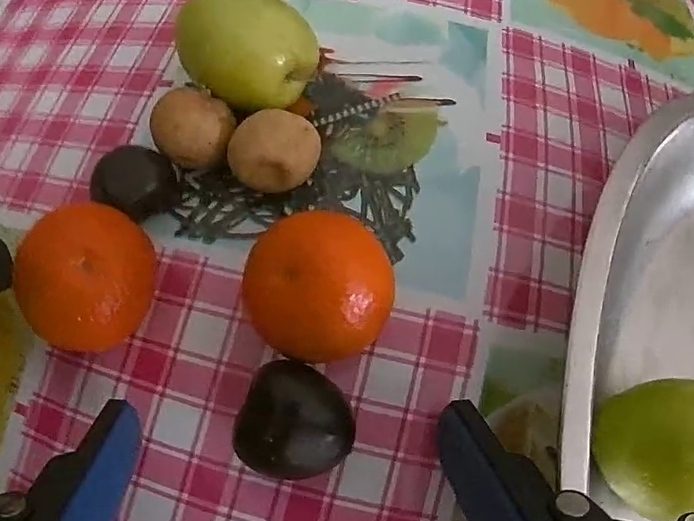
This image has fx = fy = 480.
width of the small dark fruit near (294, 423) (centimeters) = 3
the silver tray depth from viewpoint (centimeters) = 12
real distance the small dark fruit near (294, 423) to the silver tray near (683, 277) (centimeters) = 14
